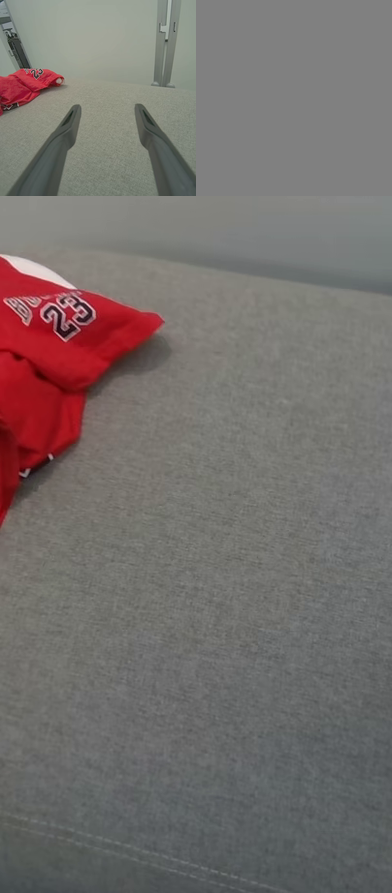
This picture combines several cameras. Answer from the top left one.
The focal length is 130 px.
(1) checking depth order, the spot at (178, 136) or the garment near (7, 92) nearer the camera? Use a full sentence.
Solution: Of the garment near (7, 92) and the spot at (178, 136), the one nearer the lens is the spot at (178, 136).
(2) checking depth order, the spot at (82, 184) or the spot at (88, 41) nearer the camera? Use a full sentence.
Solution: Of the spot at (88, 41) and the spot at (82, 184), the one nearer the lens is the spot at (82, 184).
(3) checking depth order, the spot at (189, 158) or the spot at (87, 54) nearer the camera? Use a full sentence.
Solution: Of the spot at (87, 54) and the spot at (189, 158), the one nearer the lens is the spot at (189, 158).
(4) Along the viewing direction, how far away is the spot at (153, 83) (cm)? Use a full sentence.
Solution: From where the picture was taken, the spot at (153, 83) is about 65.3 cm away.
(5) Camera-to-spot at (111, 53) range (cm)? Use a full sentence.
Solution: Relative to the camera, the spot at (111, 53) sits at a depth of 68.8 cm.
